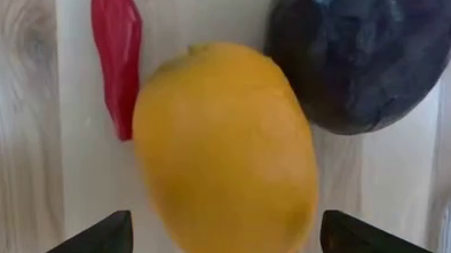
Prompt: In this shot, which object is farther from the gripper's fingertips, the yellow fruit located at <224, 136> or the dark purple round vegetable?
Response: The dark purple round vegetable

Prompt: Pretend the robot grabs the yellow fruit located at <224, 136> and brings it to the small red chili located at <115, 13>. Does the gripper carry it left or right in the frame?
Response: Left

Prompt: The yellow fruit located at <224, 136> remains still. In the picture, must the small red chili travel down or up to get to it?
Response: Down

Prompt: Would a 3 centimetres advance along the gripper axis leave the fingertips short of the level of the small red chili? True or false?
Response: True

